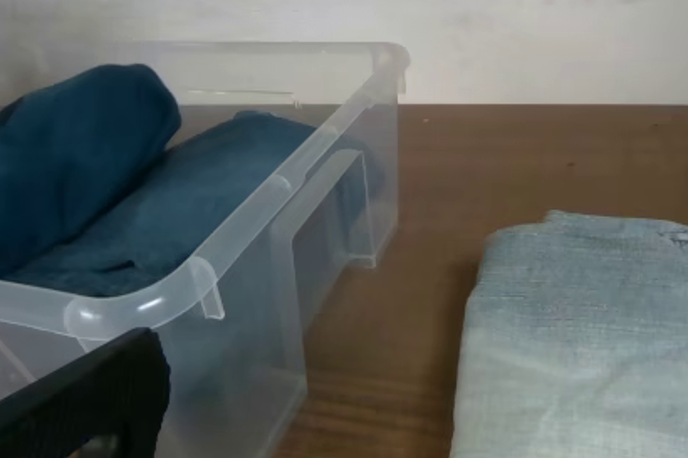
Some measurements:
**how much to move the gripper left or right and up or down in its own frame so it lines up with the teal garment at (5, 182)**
left: 26.7 centimeters, down: 8.5 centimeters

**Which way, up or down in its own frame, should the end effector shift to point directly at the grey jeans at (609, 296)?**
down

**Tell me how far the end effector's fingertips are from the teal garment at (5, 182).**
about 36.3 centimeters

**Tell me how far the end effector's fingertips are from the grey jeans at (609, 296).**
about 20.4 centimeters

